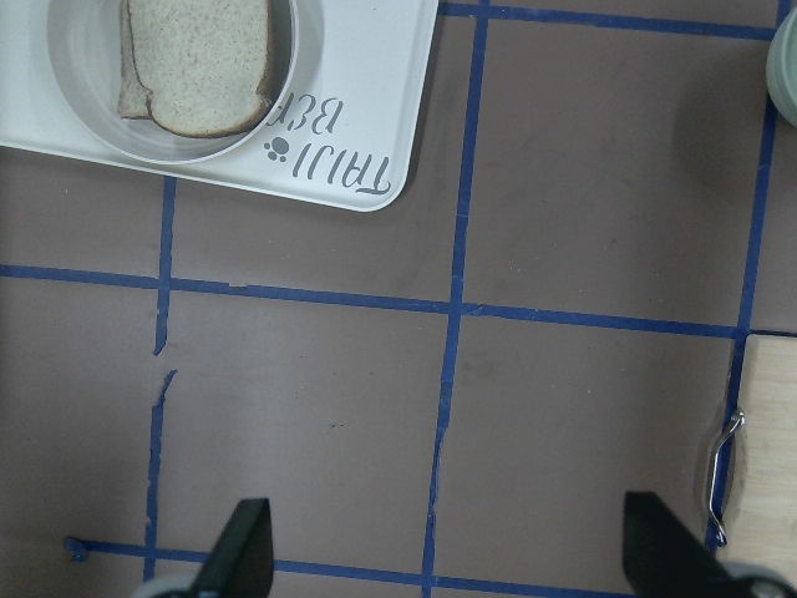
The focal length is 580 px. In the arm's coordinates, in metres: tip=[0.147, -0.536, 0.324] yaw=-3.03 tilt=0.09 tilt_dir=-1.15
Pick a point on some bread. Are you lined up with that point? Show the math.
Bread: pixel (203, 61)
Going straight down, the gripper lands at: (428, 358)
Error right in the picture ≈ -0.170 m
Error up in the picture ≈ 0.238 m
Picture right, in the arm's axes = (cos(yaw), sin(yaw)) = (cos(-3.03), sin(-3.03)) = (-0.994, -0.111)
Picture up, in the arm's axes = (-sin(yaw), cos(yaw)) = (0.111, -0.994)
Move = error right · picture right + error up · picture up = -0.170 · (-0.994, -0.111) + 0.238 · (0.111, -0.994) = (0.195, -0.218) m
Goal = tip + move = (0.147, -0.536) + (0.195, -0.218) = (0.342, -0.754) m
Length of the move = √(0.195² + (-0.218)²) = 0.292 m
Lined up (within 0.02 m)? 0.292 ≥ 0.02, so no
